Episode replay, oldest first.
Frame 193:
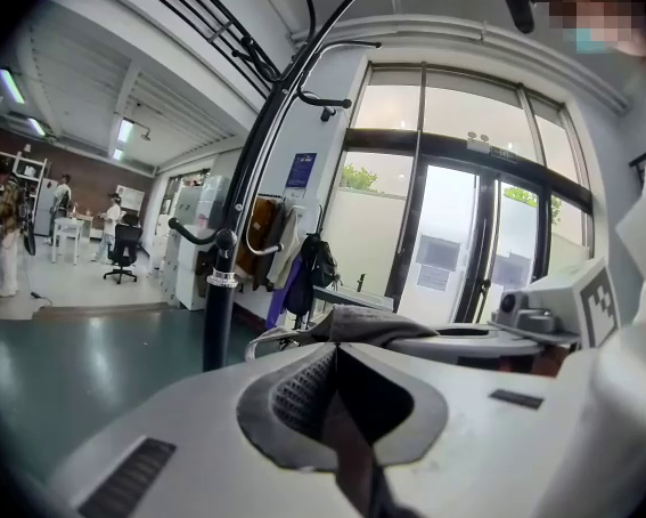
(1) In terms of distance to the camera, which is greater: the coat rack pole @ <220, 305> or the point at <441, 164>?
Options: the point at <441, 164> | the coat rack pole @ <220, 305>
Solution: the point at <441, 164>
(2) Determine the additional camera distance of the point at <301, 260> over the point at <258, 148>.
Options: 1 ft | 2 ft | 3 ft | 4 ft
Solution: 4 ft
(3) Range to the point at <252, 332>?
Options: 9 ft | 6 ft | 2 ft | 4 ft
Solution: 6 ft
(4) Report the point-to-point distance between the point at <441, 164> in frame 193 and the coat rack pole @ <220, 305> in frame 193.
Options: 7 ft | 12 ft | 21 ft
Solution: 7 ft
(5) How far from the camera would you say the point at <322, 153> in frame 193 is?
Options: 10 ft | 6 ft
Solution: 6 ft
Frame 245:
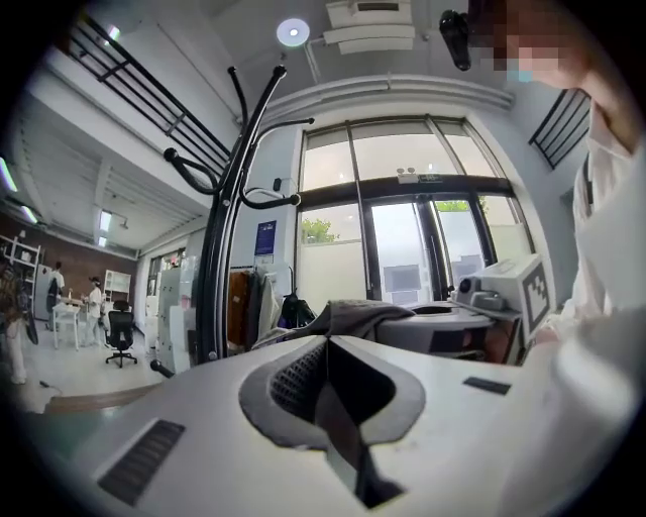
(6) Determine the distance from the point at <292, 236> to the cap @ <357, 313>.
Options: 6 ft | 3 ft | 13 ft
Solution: 6 ft
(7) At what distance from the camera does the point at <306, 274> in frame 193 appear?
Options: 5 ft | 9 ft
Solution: 5 ft
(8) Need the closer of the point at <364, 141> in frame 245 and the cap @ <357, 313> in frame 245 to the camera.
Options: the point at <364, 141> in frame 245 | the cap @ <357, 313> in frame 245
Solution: the cap @ <357, 313> in frame 245
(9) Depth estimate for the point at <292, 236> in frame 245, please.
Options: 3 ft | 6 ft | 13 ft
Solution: 6 ft
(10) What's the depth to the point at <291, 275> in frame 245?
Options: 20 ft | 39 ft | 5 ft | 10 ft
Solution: 5 ft
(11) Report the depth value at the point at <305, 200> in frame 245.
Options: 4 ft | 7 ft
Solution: 7 ft
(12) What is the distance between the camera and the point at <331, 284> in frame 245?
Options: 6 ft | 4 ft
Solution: 6 ft
